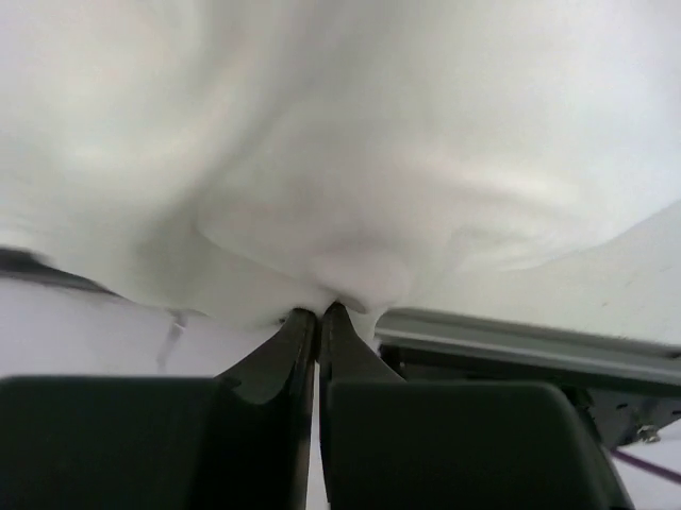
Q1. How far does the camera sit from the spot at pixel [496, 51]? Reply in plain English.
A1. The spot at pixel [496, 51] lies at roughly 11.3 centimeters from the camera.

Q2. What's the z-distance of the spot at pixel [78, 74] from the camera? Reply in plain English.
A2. The spot at pixel [78, 74] sits 10.8 centimeters from the camera.

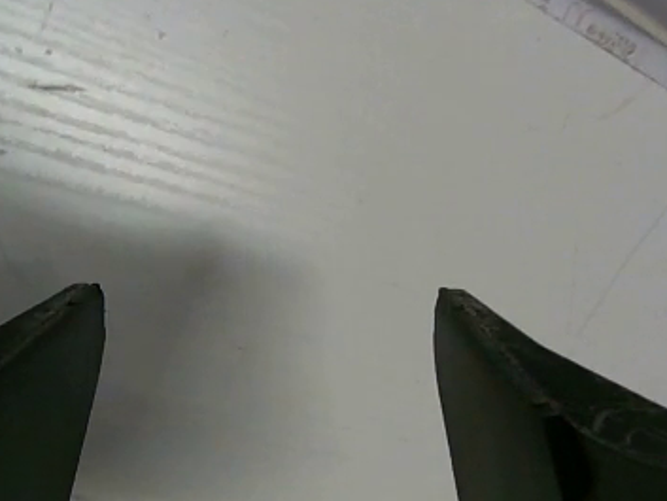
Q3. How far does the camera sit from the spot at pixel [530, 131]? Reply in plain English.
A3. The spot at pixel [530, 131] lies at roughly 25.2 centimeters from the camera.

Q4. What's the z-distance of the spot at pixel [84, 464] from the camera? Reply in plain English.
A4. The spot at pixel [84, 464] sits 19.1 centimeters from the camera.

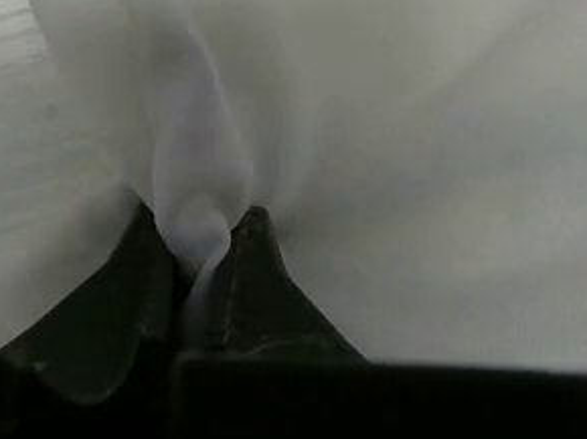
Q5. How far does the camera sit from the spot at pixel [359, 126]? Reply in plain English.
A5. The spot at pixel [359, 126] lies at roughly 14.7 centimeters from the camera.

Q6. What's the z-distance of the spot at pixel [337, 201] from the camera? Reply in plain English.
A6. The spot at pixel [337, 201] sits 15.1 centimeters from the camera.

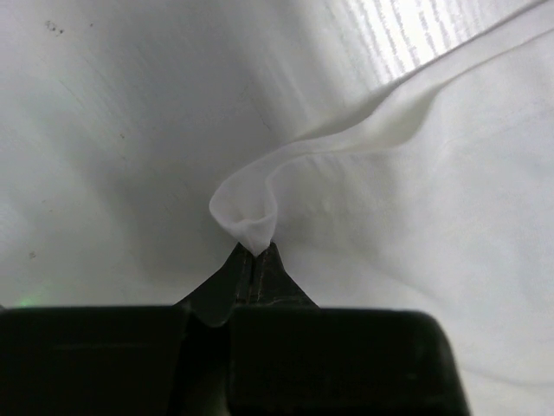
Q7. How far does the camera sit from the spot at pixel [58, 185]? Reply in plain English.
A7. The spot at pixel [58, 185] lies at roughly 13.3 centimeters from the camera.

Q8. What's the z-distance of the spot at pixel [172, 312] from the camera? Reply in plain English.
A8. The spot at pixel [172, 312] sits 3.9 centimeters from the camera.

